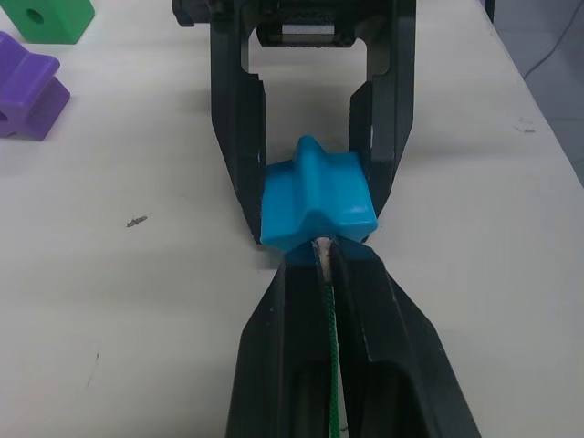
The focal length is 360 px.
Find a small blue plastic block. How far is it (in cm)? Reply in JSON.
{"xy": [317, 196], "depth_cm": 9.6}
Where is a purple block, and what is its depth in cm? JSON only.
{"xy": [33, 96], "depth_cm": 13.8}
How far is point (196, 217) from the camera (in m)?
0.13
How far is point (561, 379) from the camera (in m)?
0.10
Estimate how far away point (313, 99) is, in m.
0.16
